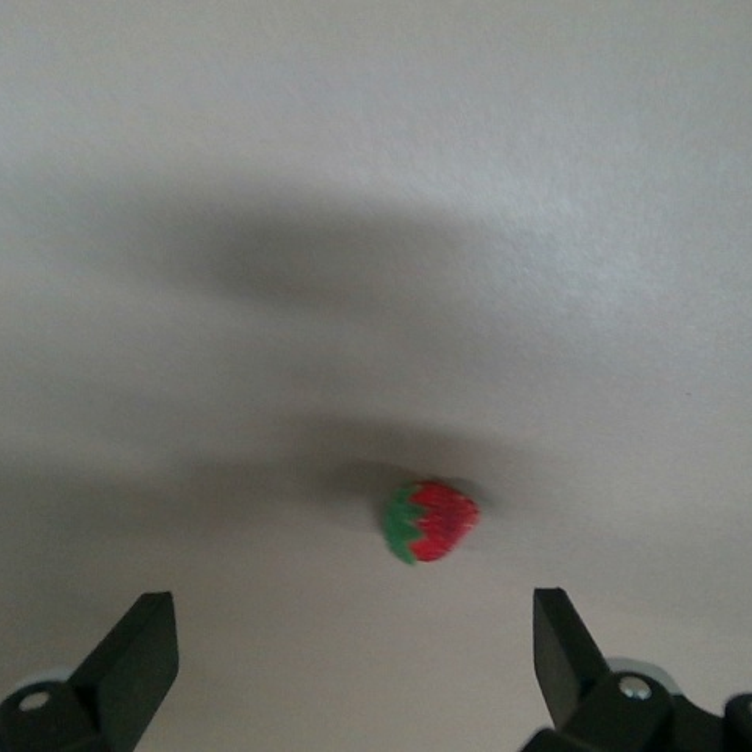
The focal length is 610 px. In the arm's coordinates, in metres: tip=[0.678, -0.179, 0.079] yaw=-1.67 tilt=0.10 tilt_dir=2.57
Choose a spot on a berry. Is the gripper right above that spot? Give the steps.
Berry: at (431, 524)
Where the gripper would land: (375, 487)
Offset right in the image ≈ 0.022 m
Offset up in the image ≈ -0.005 m
Image right, in the arm's axes = (cos(yaw), sin(yaw)) = (cos(-1.67), sin(-1.67)) = (-0.099, -0.995)
Image up, in the arm's axes = (-sin(yaw), cos(yaw)) = (0.995, -0.099)
Move = offset right × image right + offset up × image up = 0.022 × (-0.099, -0.995) + (-0.005) × (0.995, -0.099) = (-0.007, -0.021) m
Goal = tip + move = (0.678, -0.179) + (-0.007, -0.021) = (0.671, -0.200) m
Distance to move = √((-0.007)² + (-0.021)²) = 0.022 m
Lined up (within 0.02 m)? 0.022 ≥ 0.02, so no
